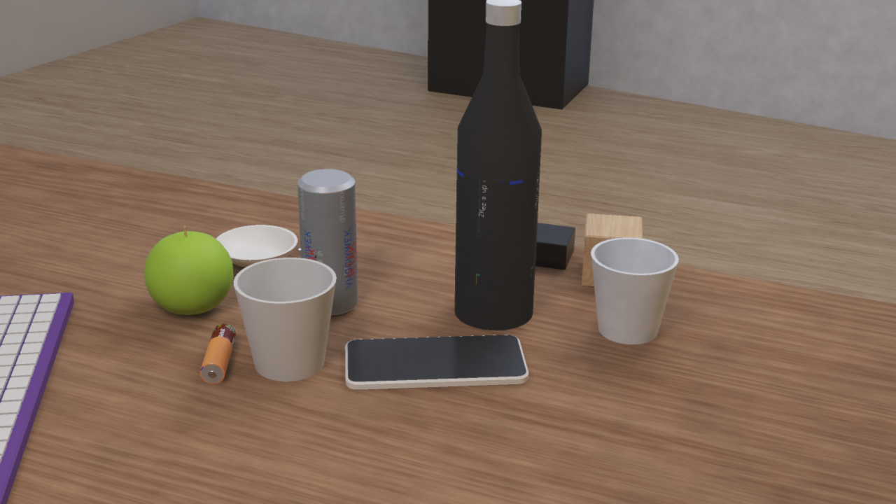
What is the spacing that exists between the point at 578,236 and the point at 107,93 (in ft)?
6.31

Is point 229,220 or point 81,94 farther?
point 81,94

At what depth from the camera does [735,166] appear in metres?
3.49

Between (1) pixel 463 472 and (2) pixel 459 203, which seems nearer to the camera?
(1) pixel 463 472

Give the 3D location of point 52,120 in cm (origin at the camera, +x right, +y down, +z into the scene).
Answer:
(-129.4, -43.2, 380.3)

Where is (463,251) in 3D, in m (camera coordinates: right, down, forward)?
(0.015, 0.000, 1.072)

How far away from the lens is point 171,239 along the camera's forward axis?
1088mm

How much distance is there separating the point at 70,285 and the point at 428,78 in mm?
3028

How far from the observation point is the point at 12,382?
96.6 centimetres

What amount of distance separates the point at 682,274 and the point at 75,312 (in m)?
0.61

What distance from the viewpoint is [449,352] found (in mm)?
1036

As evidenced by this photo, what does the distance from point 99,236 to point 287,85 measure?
2.96 metres

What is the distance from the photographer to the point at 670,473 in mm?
891

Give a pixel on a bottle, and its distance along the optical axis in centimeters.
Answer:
[498,185], 102.8 centimeters

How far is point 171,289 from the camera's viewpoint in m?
1.07

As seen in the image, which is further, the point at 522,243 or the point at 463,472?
the point at 522,243

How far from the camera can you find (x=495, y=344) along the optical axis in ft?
3.45

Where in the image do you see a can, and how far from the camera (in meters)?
(330, 230), 1.068 meters

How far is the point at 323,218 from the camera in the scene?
106.2 cm
